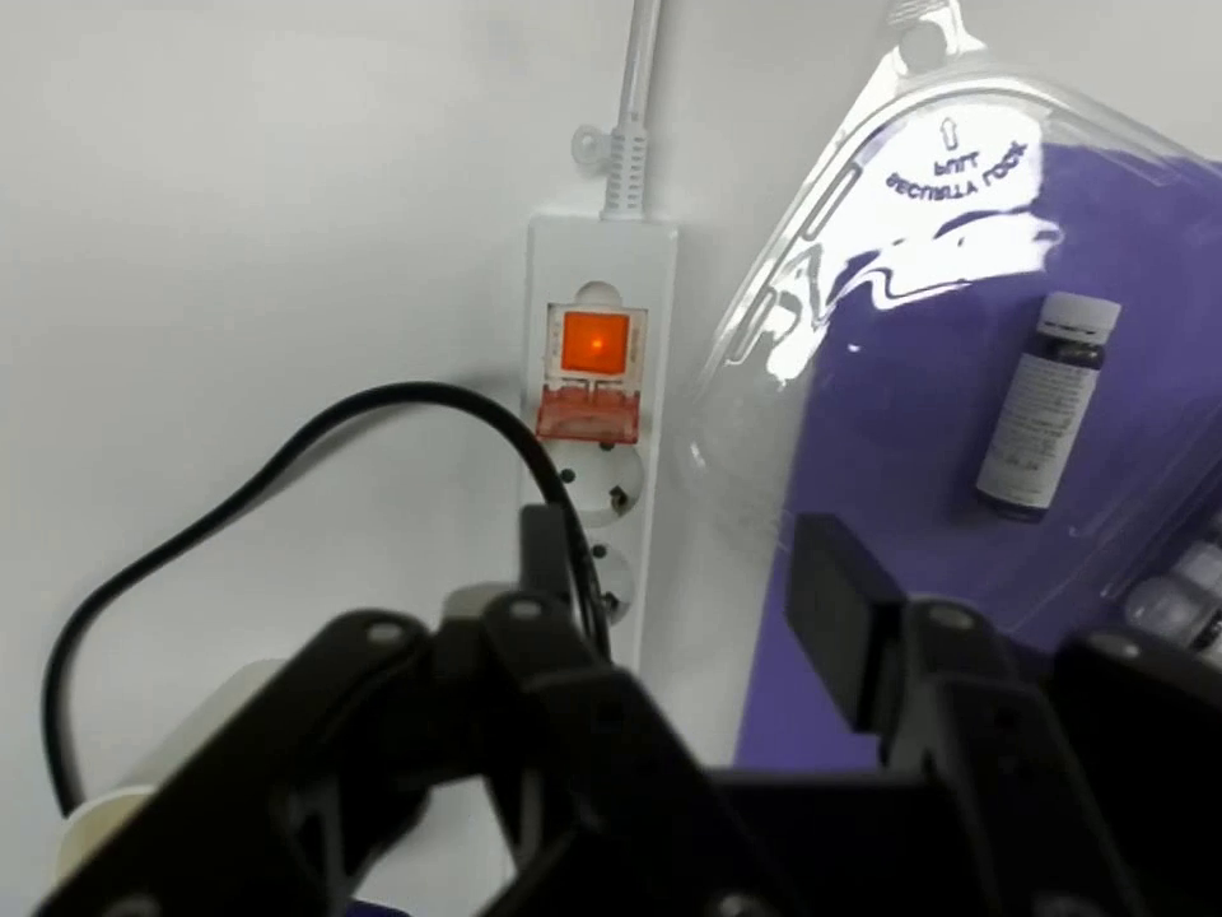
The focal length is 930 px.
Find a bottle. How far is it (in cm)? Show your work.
Position in the image: (1054, 380)
Endpoints: (1003, 517), (1086, 297)
Size in pixels = sqrt((1086 - 1003)^2 + (517 - 297)^2) = 235 px
Actual size: about 7.9 cm
Depth = focal length * actual size / size in pixels = 930 * 7.9 / 235 = 31.3 cm
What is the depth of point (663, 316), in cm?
31.0
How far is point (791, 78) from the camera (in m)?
0.315
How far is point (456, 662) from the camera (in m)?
0.122
